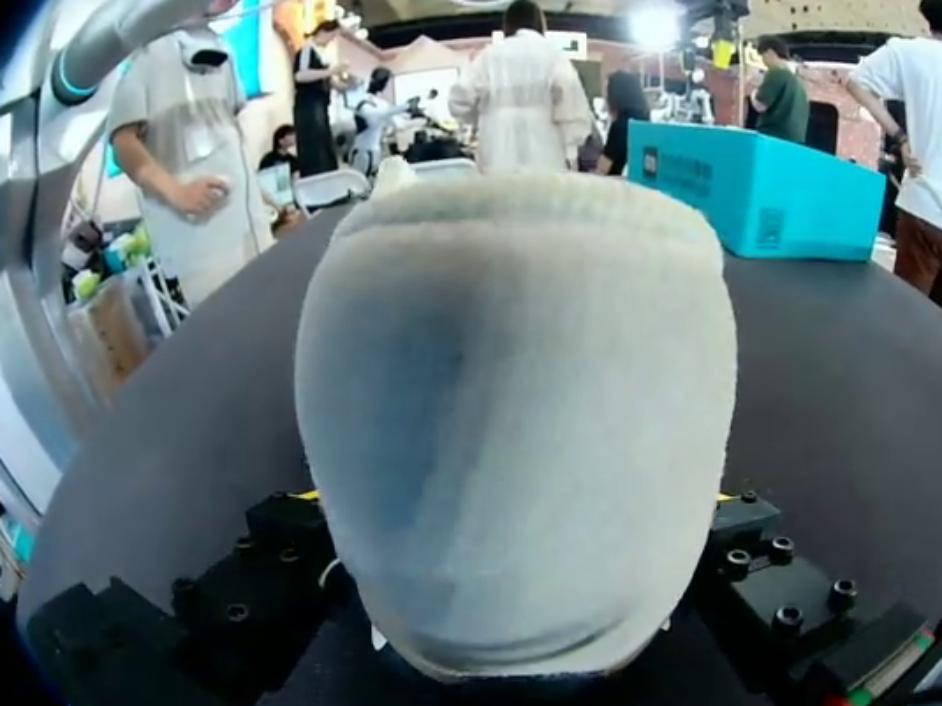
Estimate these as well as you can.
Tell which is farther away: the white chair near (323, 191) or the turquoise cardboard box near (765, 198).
The white chair.
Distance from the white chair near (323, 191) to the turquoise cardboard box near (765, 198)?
1768 mm.
